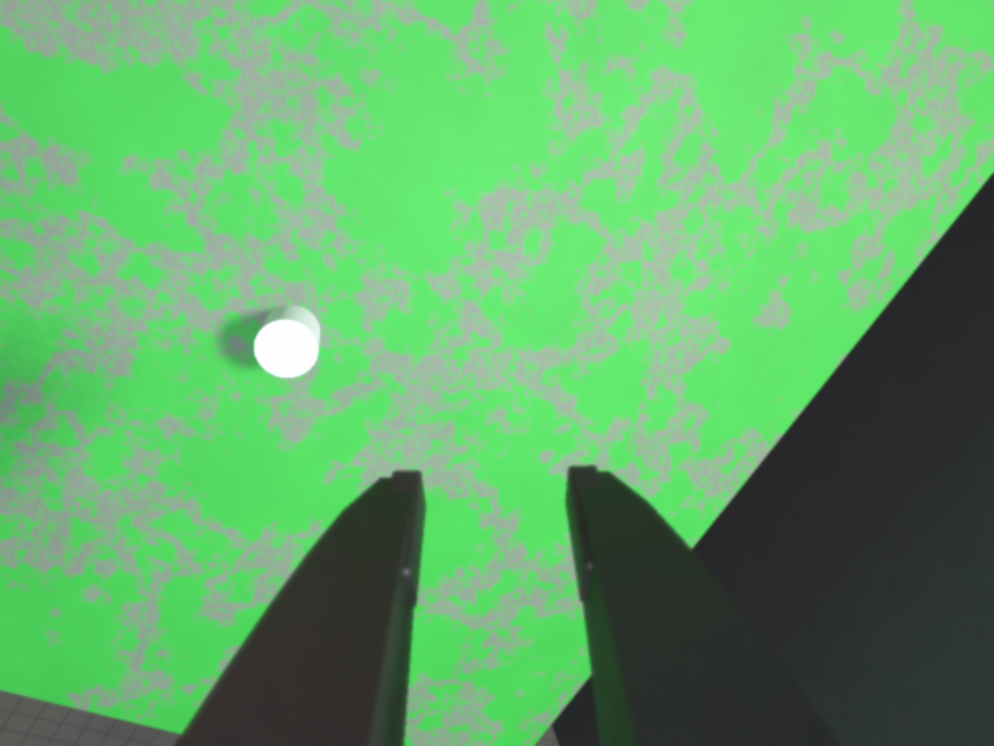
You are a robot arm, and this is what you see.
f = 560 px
The gripper's remaining advance to be level with the cylinder is 6.9 inches.
Straight-line range from the fingertips to the surface at (20, 288): 12.3 inches.
Along the tool axis, the surface at (98, 692) sits beyond the tool tip by 4.1 inches.
Straight-line range from the fingertips to the surface at (530, 288): 10.4 inches.
In this image, the cylinder sits on the gripper's left.
With respect to the gripper tips, the lateral displacement of the surface at (98, 692) is 10.3 inches left.
